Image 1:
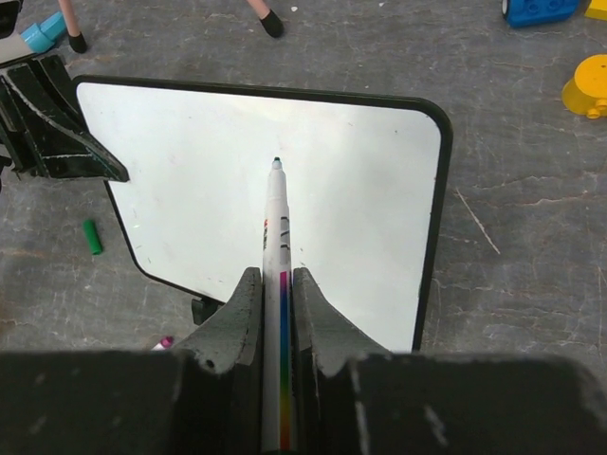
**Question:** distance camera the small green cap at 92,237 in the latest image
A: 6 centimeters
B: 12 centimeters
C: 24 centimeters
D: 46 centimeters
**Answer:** D

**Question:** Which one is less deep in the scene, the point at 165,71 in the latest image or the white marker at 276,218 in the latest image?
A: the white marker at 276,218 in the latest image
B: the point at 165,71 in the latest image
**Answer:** A

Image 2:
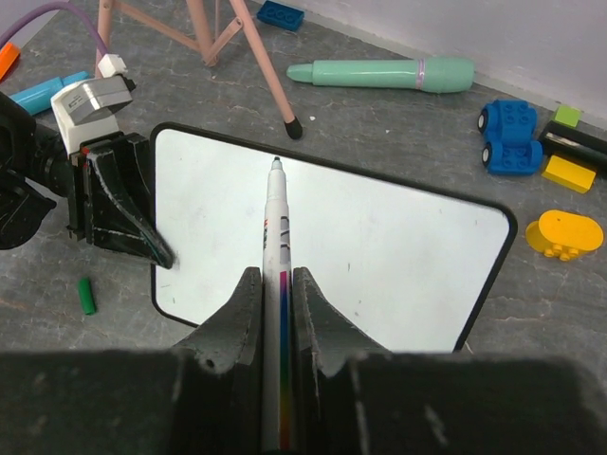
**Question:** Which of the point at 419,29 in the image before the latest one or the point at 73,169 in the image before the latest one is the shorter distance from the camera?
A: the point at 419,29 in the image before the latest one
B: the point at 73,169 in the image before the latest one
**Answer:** B

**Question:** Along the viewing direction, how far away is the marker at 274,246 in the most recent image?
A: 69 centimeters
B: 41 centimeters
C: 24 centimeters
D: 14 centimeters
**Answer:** D

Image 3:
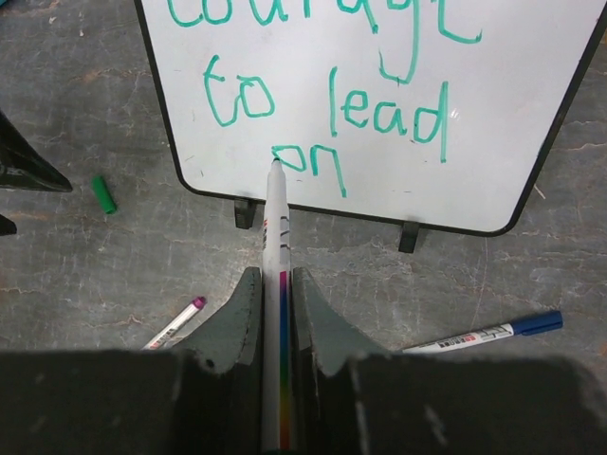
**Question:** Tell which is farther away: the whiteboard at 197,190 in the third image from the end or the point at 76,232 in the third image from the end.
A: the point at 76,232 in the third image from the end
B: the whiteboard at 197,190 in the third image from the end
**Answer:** A

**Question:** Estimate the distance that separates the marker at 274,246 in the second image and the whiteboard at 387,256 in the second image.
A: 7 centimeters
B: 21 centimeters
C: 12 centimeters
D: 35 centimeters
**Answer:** B

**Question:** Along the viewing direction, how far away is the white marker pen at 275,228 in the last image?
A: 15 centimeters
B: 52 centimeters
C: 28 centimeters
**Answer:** A

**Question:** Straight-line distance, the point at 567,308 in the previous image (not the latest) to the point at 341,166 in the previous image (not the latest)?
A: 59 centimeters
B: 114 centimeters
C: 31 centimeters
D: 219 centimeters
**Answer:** C

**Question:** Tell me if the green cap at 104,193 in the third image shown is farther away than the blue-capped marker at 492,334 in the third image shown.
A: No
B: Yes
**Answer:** B

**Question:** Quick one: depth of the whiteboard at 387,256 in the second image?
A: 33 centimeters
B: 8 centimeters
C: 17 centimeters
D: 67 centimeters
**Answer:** A

